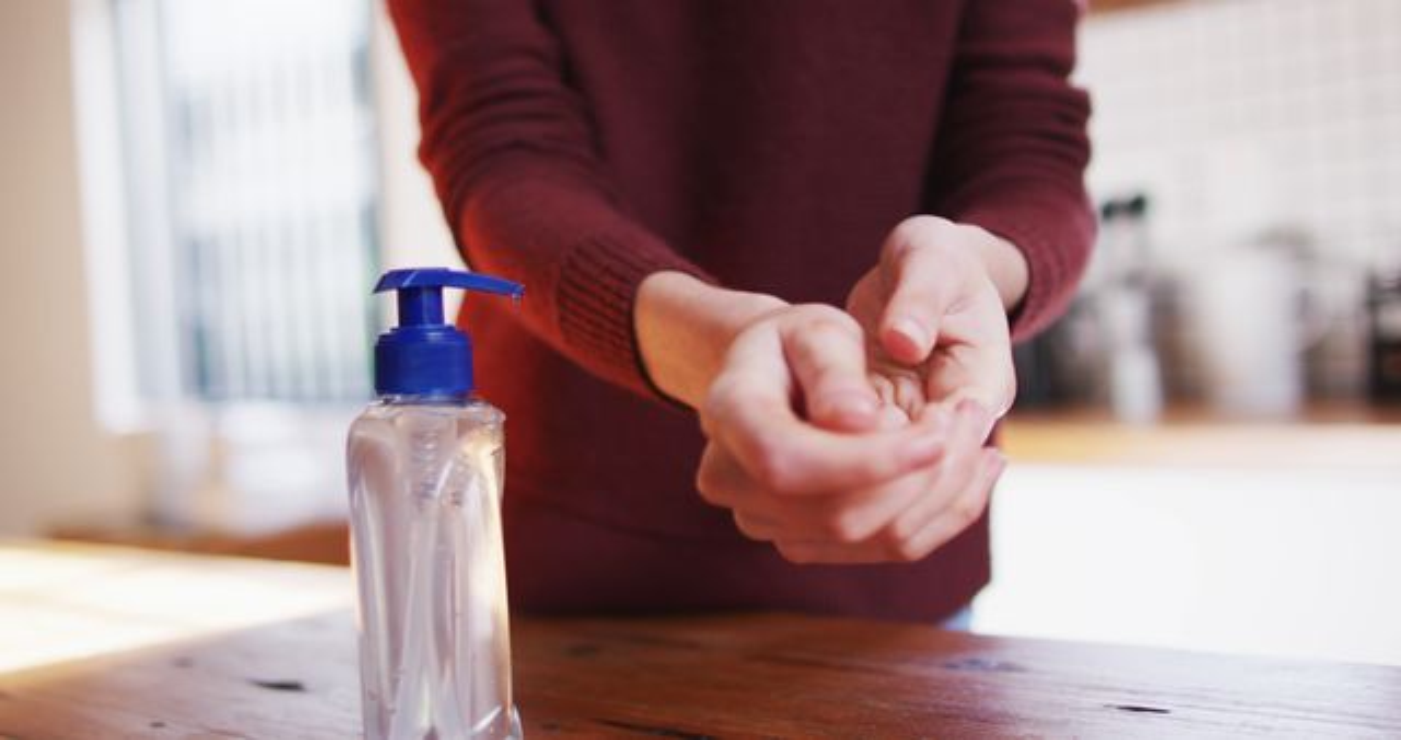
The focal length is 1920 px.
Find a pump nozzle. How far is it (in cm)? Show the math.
Pixel: (427, 333)
Opposite edges: (403, 395), (454, 270)
Apparent size = √((454 - 403)² + (395 - 270)²) = 135 px
Physical size ≈ 4.8 cm
Depth = focal length · physical size / apparent size = 1920 · 4.8 / 135 = 68.3 cm
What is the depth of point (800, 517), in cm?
65.6
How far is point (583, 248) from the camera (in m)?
0.838
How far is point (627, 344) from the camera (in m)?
0.818
